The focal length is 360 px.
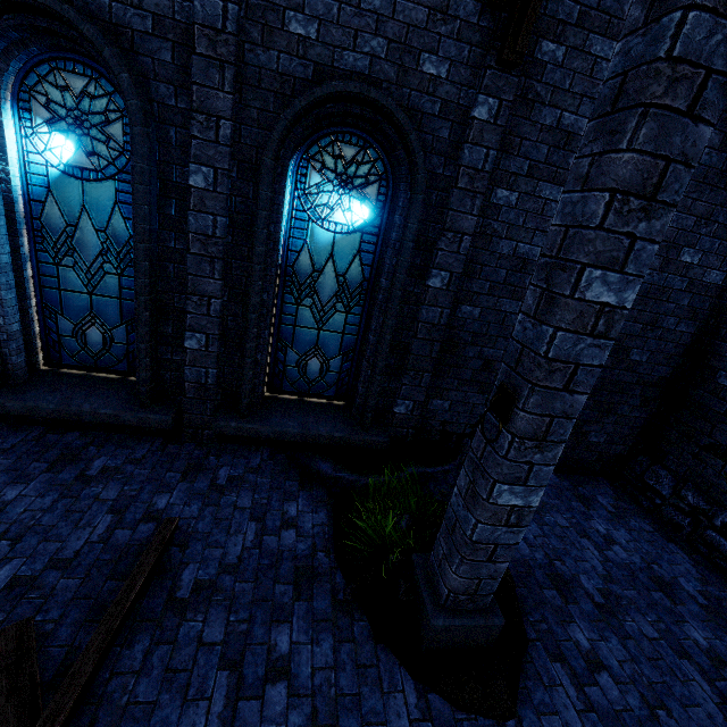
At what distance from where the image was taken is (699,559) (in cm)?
518

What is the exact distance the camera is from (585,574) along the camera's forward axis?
4.51 m

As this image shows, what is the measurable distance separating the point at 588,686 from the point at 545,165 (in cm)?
552

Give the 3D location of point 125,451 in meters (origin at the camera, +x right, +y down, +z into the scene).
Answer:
(-3.18, 1.18, 4.86)

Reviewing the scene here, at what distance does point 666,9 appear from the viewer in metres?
1.77

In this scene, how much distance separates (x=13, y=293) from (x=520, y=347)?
18.6 feet

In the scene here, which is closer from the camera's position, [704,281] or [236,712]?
[236,712]

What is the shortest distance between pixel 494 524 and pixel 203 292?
404cm

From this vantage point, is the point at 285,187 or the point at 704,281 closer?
the point at 285,187

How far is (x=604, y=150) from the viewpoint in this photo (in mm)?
2031

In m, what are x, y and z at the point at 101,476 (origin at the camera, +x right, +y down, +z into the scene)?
(-3.17, 1.37, 4.39)

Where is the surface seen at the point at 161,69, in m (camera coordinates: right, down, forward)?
(-2.04, -2.97, 3.68)

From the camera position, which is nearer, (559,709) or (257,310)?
(559,709)

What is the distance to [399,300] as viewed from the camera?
4.64 meters

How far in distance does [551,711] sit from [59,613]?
418 cm

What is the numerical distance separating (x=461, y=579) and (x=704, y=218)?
580 cm

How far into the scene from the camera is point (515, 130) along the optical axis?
430 centimetres

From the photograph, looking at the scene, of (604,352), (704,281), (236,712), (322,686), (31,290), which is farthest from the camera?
(704,281)

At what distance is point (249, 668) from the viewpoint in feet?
9.55

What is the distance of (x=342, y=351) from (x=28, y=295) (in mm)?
4085

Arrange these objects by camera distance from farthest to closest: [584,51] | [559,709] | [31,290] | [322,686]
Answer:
1. [31,290]
2. [584,51]
3. [559,709]
4. [322,686]

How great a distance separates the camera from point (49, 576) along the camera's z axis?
10.6ft

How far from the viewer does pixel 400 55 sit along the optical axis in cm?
388
